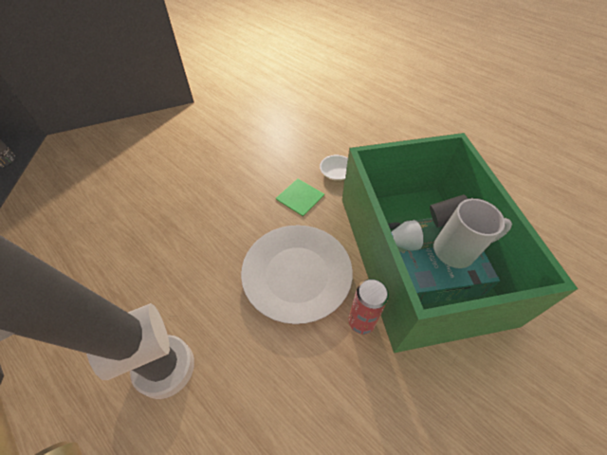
* **the tile at 300,197 depth:** 33.3 inches.
* **distant one of the mug at 464,240, the plate at 297,274:** The plate.
* **pixel 354,156 depth value:** 27.4 inches.
* **camera depth of pixel 360,324:** 24.0 inches.
* **depth of the bowl at 334,167:** 35.9 inches.
* **pixel 324,191 z distance from camera:** 34.2 inches.
